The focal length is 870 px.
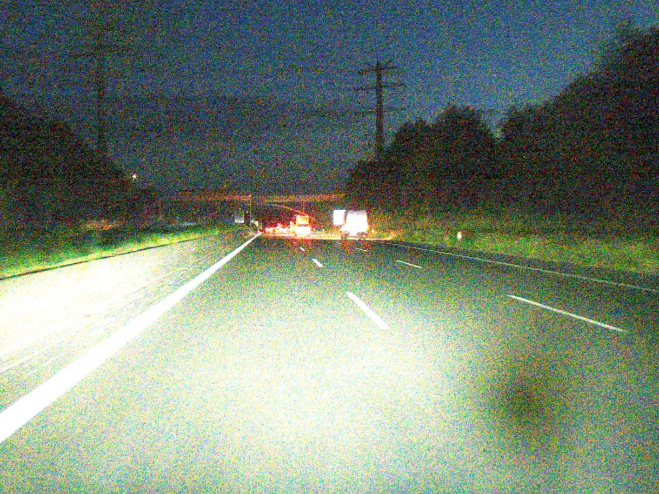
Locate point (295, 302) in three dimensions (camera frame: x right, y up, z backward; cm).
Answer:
(-66, -104, -1717)

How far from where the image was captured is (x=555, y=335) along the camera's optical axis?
12.5 meters

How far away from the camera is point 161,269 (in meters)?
24.2

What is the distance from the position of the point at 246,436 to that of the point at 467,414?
1.96 m

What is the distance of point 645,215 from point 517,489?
35.9 meters

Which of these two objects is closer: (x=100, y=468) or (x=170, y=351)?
(x=100, y=468)

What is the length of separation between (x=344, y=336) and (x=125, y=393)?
4629 millimetres

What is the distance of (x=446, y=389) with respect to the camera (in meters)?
8.34

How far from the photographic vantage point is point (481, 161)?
79.5m

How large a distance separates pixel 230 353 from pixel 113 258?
811 centimetres

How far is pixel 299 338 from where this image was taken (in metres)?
11.9

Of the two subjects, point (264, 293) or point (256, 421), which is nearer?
point (256, 421)

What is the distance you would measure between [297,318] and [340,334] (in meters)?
2.25

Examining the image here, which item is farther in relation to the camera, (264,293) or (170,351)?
(264,293)

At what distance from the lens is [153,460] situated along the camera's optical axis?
5.75 meters

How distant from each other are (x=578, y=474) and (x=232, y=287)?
623 inches

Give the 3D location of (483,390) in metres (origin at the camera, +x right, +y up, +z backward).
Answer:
(1.44, -1.28, -8.29)

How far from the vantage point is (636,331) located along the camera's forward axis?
13.1 m

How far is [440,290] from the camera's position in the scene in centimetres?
2049

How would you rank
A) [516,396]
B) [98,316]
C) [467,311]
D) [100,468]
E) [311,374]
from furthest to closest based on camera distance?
[467,311], [98,316], [311,374], [516,396], [100,468]

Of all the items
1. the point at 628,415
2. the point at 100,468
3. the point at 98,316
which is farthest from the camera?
the point at 98,316

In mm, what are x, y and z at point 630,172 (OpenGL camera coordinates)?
(13841, 3298, -40580)

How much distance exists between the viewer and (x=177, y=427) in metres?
6.77
